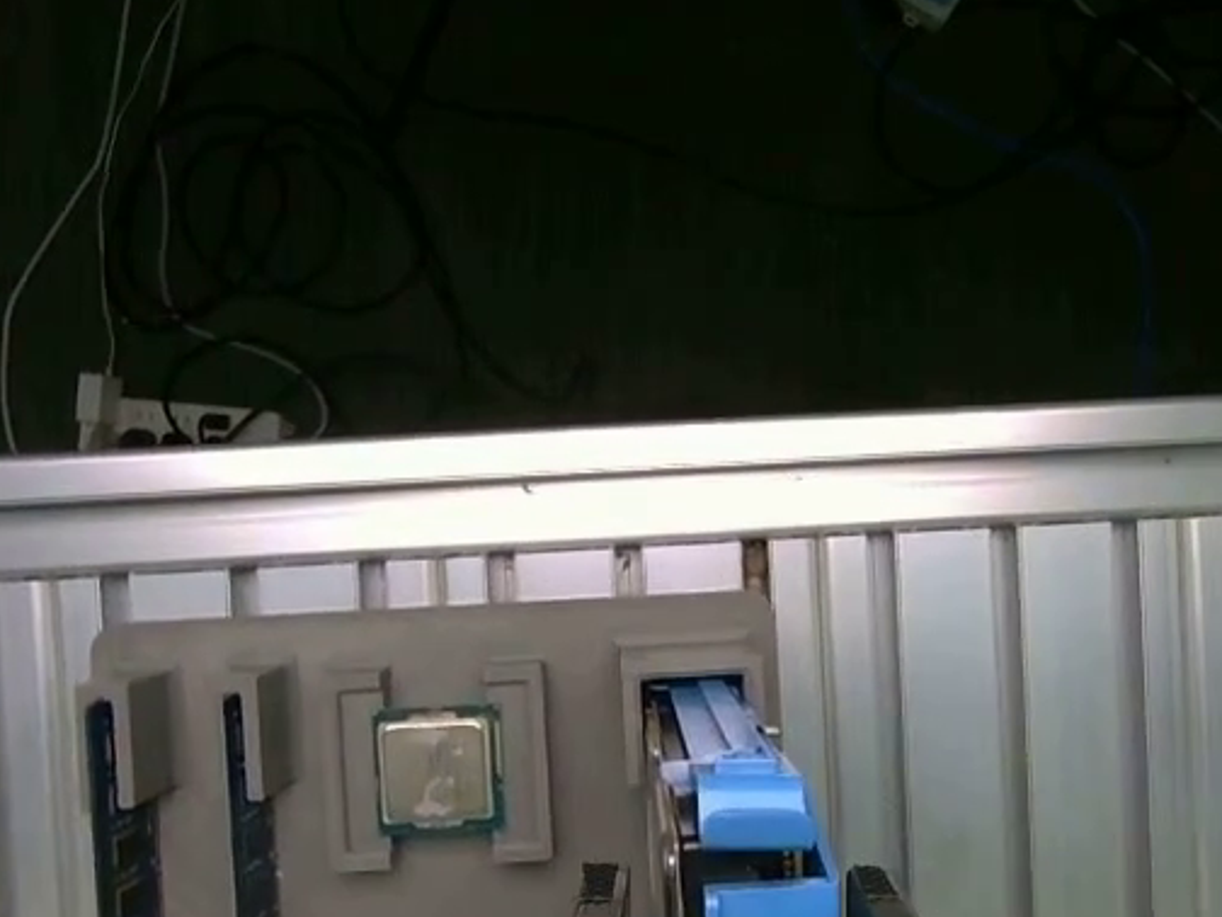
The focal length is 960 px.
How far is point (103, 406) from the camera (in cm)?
108.2
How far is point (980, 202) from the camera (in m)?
1.137
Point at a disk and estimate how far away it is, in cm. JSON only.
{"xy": [731, 777], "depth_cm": 16.4}
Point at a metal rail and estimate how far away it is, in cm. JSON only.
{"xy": [687, 486], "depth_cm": 30.2}
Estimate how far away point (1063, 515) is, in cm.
30.6
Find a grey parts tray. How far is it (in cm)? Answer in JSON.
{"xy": [202, 665], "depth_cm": 28.7}
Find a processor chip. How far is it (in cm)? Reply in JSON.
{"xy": [440, 767], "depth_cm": 27.8}
